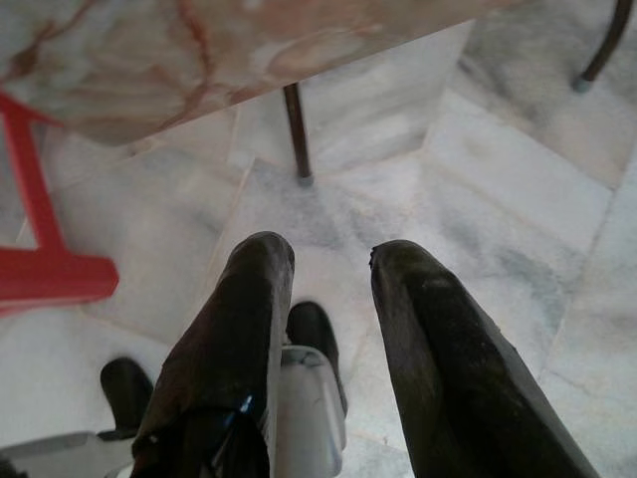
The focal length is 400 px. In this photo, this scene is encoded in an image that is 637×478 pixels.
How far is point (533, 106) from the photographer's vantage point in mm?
654

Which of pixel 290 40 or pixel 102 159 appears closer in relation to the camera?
pixel 290 40

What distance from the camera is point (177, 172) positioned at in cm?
66.5

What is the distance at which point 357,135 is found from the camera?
25.94 inches

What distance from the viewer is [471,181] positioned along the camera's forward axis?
0.65 meters

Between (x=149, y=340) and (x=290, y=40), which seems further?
(x=149, y=340)

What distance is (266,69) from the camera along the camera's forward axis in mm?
375

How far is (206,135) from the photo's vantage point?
0.67 meters

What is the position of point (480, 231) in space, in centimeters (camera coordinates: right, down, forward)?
(26.5, -0.1, 64.8)

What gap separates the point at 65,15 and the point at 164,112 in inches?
6.00

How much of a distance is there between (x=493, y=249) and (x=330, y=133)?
324 mm

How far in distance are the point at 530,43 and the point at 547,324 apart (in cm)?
46.1

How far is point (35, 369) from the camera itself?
0.65 m

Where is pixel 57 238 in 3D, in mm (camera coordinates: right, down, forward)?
(-375, 10, 577)

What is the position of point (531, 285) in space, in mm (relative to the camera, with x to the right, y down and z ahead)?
(348, 86, 643)

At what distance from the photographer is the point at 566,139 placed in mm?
647

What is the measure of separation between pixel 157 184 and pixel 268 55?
38.9cm

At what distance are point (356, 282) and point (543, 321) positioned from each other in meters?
0.31

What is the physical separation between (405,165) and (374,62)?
182 mm

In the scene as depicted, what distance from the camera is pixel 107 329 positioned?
25.65 inches
